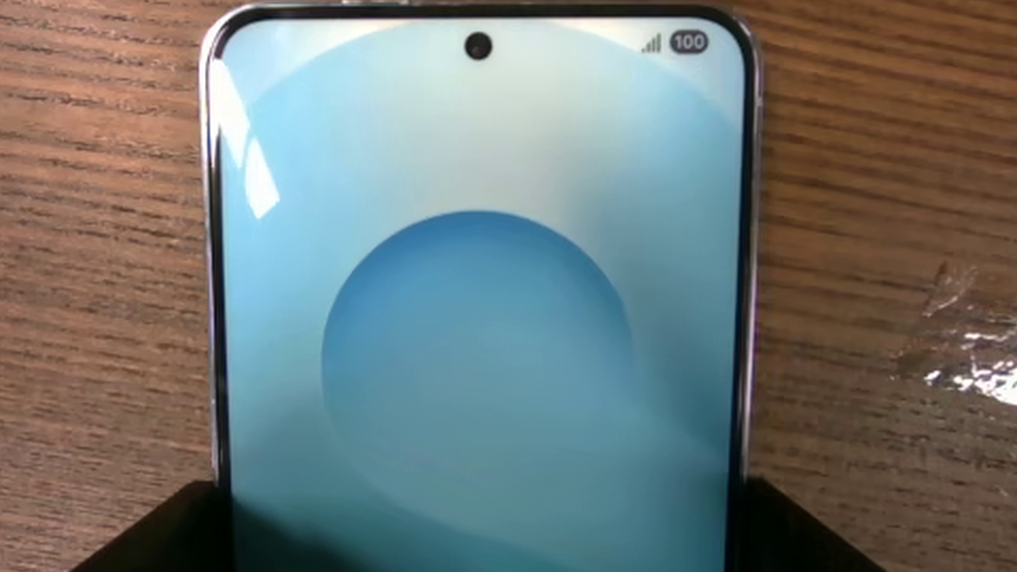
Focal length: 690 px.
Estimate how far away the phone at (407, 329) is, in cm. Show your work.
Actual size: about 7.0 cm
Endpoints: (212, 329), (751, 329)
Size in pixels = 751 - 212 = 539 px
Depth = focal length * actual size / size in pixels = 690 * 7.0 / 539 = 9.0 cm
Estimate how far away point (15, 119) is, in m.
0.096
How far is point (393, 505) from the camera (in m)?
0.090
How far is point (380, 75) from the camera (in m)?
0.085
